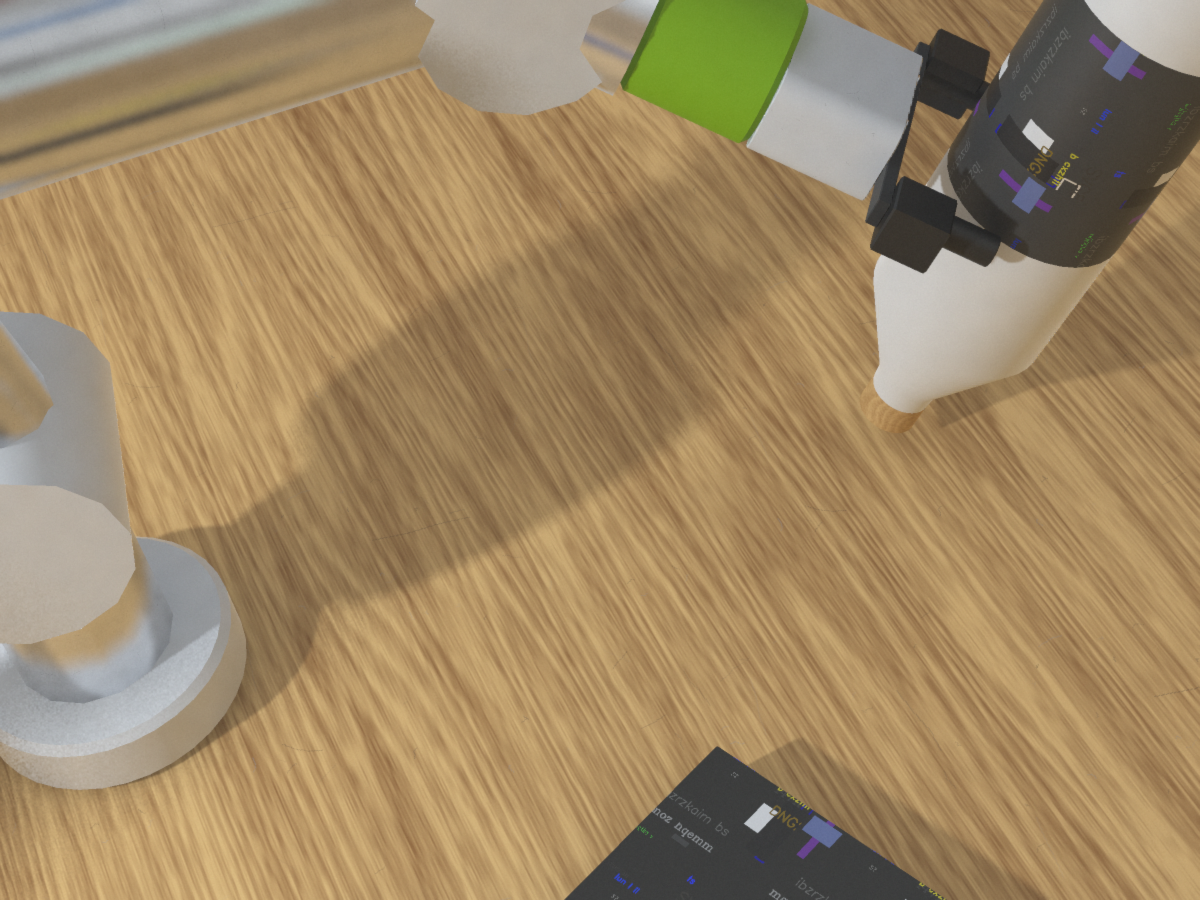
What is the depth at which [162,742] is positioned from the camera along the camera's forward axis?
1096mm

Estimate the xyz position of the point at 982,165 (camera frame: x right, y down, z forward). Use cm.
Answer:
(16.6, -12.3, 101.5)

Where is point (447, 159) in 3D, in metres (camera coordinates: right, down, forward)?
(-0.090, -0.171, 1.378)

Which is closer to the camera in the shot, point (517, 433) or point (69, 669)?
point (69, 669)

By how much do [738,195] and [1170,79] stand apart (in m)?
0.40

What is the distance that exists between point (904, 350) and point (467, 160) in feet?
1.25

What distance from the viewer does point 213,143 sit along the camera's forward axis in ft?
4.67

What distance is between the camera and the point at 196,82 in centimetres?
93.8

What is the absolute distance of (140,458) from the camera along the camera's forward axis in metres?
1.25

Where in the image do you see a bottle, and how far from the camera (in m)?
(1042, 192), 0.999 m

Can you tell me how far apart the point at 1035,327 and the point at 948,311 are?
0.04 meters

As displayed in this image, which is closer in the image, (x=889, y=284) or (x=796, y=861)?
(x=796, y=861)

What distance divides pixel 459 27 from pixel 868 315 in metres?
0.34

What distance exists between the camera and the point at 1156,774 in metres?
1.02

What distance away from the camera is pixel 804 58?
101.8cm

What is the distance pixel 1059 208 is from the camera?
3.284 ft

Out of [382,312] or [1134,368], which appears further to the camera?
[382,312]

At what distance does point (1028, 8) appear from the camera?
54.43 inches
